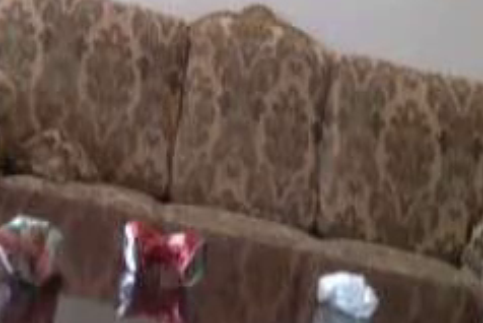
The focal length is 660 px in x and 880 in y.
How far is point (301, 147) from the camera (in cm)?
236.3
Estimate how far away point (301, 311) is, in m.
0.87
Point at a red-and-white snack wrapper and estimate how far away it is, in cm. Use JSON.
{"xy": [161, 259], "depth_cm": 89.7}
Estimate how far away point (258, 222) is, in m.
2.13
